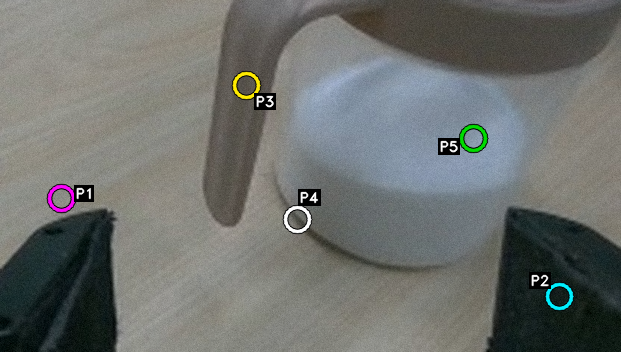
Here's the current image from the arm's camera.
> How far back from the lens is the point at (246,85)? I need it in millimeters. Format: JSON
{"value_mm": 147}
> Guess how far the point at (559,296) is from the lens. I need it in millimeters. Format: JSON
{"value_mm": 85}
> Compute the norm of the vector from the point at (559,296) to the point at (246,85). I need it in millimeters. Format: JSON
{"value_mm": 85}
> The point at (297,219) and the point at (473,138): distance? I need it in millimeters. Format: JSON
{"value_mm": 65}
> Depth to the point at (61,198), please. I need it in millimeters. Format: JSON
{"value_mm": 203}
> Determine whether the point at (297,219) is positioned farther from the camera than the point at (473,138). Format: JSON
{"value": true}
